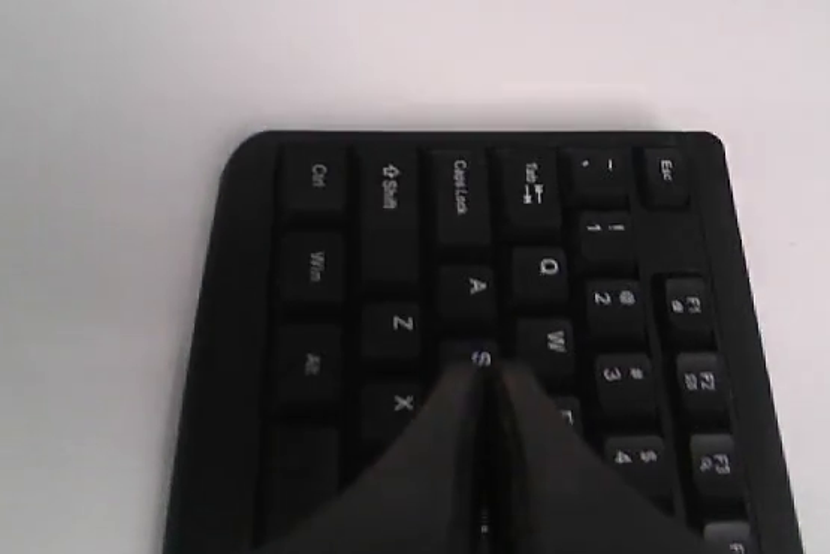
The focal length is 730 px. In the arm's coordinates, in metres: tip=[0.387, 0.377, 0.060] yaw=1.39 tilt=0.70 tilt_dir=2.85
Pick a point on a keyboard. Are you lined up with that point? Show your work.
Keyboard: pixel (374, 259)
Going straight down, the gripper lands at: (449, 470)
Offset right in the picture ~ -0.021 m
Offset up in the picture ~ 0.050 m
Picture right, in the arm's axes = (cos(yaw), sin(yaw)) = (cos(1.39), sin(1.39)) = (0.180, 0.984)
Picture up, in the arm's axes = (-sin(yaw), cos(yaw)) = (-0.984, 0.180)
Move = offset right * picture right + offset up * picture up = -0.021 * (0.180, 0.984) + 0.050 * (-0.984, 0.180) = (-0.053, -0.012) m
Target = tip + move = (0.387, 0.377) + (-0.053, -0.012) = (0.334, 0.365) m
Length of the move = sqrt((-0.053)**2 + (-0.012)**2) = 0.054 m
Lined up (within 0.02 m)? 0.054 >= 0.02, so no
